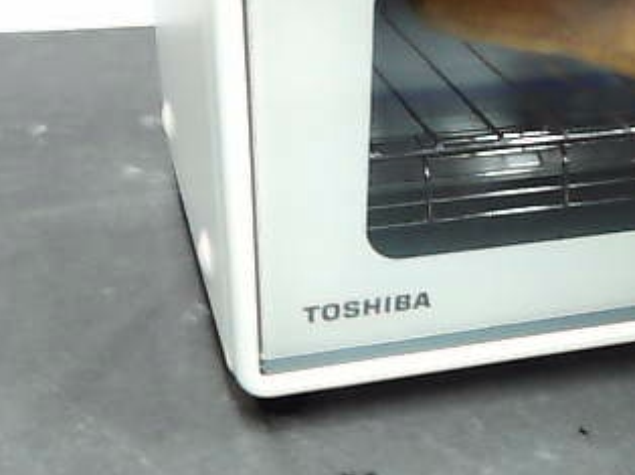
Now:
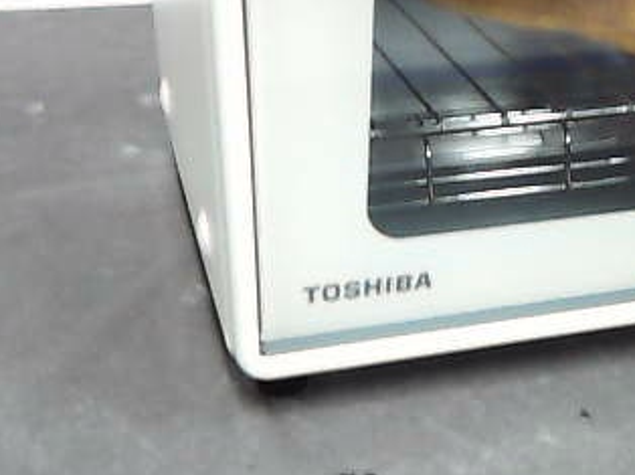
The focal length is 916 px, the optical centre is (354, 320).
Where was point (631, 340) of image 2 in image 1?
[630, 358]
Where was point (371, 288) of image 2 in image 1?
[370, 307]
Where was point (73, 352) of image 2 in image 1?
[75, 371]
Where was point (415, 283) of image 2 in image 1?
[414, 303]
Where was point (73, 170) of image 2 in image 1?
[75, 190]
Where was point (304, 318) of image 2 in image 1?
[304, 337]
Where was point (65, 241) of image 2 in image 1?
[67, 260]
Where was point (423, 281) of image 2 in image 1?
[422, 301]
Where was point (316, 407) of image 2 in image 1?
[316, 425]
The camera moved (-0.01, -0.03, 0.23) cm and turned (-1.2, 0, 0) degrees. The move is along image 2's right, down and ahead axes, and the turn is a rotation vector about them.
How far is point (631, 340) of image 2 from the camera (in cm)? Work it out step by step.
Same point in image 1: (630, 358)
Lens distortion: small
With the camera's turn undone = (630, 358) rotated by (1.2, 0, 0) degrees = (630, 339)
Disparity in x = 630 − 631 = -1 px, too small to triangulate
Depth by eye ≈ 35.6 cm
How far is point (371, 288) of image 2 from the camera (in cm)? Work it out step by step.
Same point in image 1: (370, 307)
Lens distortion: small
With the camera's turn undone = (370, 307) rotated by (1.2, 0, 0) degrees = (370, 288)
Disparity in x = 370 − 371 = -1 px, too small to triangulate
Depth by eye ≈ 28.5 cm
